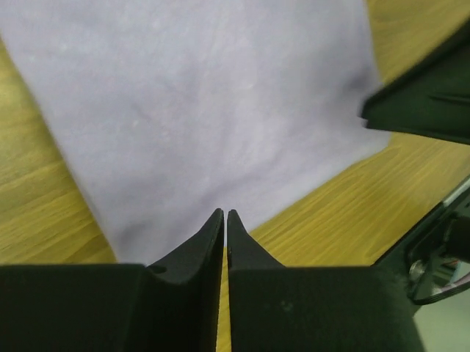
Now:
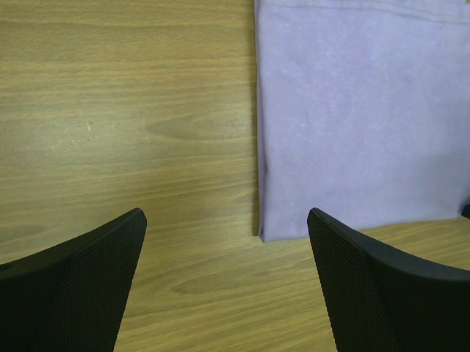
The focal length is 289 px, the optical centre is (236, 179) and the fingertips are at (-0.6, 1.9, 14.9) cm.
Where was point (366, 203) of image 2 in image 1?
[260, 191]
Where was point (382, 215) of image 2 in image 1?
[287, 198]
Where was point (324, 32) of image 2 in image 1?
out of view
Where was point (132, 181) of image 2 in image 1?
out of view
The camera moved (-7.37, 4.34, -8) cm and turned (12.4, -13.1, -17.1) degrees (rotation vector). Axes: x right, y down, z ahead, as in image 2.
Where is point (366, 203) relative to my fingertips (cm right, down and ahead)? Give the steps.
Same point in image 1: (260, 191)
Lens distortion: small
Corrected for the turn = (260, 191) rotated by (-12.4, 13.1, 17.1) degrees = (316, 274)
Parallax in y = 274 - 203 = 71 px
Pixels from centre = 274 - 179 = 95 px
Depth = (focal length × move down - pixels from centre × move ahead) / parallax = (289 × 4.34 - 95 × (-8)) / 71 = (1254.26 - (-760)) / 71 = 2014.26 / 71 = 28.4 cm
Right of the camera = (x - centre x) × depth / focal length = (366 - 236) × 28.4 / 289 = 12.8 cm
Down from the camera = (y - centre y) × depth / focal length = (203 - 179) × 28.4 / 289 = 2.4 cm
From the fingertips = (right, down, depth) - fingertips = (12.8, 2.4, 28.4) - (-0.6, 1.9, 14.9) = (13.4, 0.5, 13.5) cm
Would closing now pinch that exact spot? no
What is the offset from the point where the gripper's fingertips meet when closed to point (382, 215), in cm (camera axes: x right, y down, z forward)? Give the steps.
Same point in image 1: (287, 198)
Lens distortion: small
Corrected for the turn = (287, 198) rotated by (-12.4, 13.1, 17.1) degrees = (344, 292)
Parallax in y = 292 - 215 = 77 px
Pixels from centre = 292 - 179 = 113 px
Depth = (focal length × move down - pixels from centre × move ahead) / parallax = (289 × 4.34 - 113 × (-8)) / 77 = (1254.26 - (-904)) / 77 = 2158.26 / 77 = 28.0 cm
Right of the camera = (x - centre x) × depth / focal length = (382 - 236) × 28.0 / 289 = 14.1 cm
Down from the camera = (y - centre y) × depth / focal length = (215 - 179) × 28.0 / 289 = 3.5 cm
From the fingertips = (right, down, depth) - fingertips = (14.1, 3.5, 28.0) - (-0.6, 1.9, 14.9) = (14.7, 1.6, 13.1) cm
Would closing now pinch that exact spot? no
